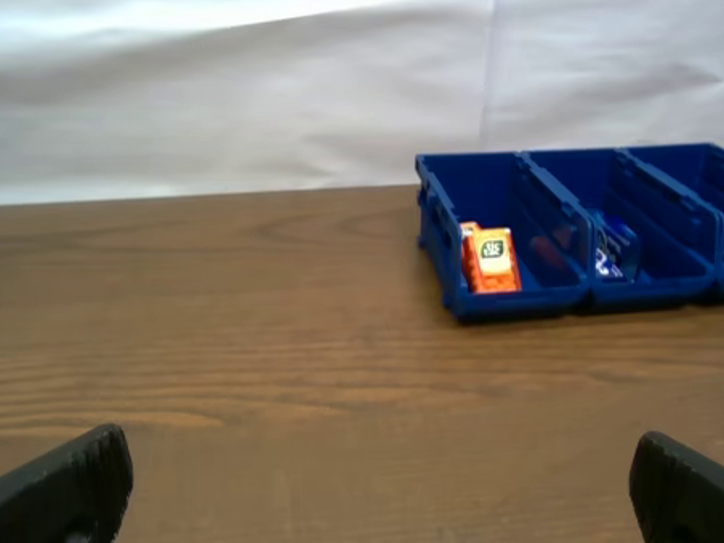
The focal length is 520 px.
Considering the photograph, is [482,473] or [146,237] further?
[146,237]

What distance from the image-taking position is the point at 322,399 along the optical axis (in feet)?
1.094

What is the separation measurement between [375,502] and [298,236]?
11.89 inches

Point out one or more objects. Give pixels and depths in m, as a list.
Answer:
- orange candy (490, 257): 0.398 m
- white backdrop (189, 77): 0.538 m

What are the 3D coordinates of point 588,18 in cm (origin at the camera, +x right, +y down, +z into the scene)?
(24.1, -26.9, 54.4)

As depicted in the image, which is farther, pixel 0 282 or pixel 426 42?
pixel 426 42

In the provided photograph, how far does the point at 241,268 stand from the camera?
0.470 meters

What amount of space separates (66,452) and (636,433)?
31.4 centimetres

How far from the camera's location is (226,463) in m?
0.294

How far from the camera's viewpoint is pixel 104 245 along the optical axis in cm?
50.7

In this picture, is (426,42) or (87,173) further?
(87,173)

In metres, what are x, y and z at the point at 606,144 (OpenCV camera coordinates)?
(0.296, -0.153, 0.622)

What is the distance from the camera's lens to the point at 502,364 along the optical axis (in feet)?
1.177

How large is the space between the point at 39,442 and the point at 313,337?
7.13 inches

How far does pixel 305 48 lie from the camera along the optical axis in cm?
53.3

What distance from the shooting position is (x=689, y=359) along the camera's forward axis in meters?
0.358

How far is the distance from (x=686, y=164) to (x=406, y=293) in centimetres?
31.7

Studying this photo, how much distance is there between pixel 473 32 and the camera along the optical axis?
540mm
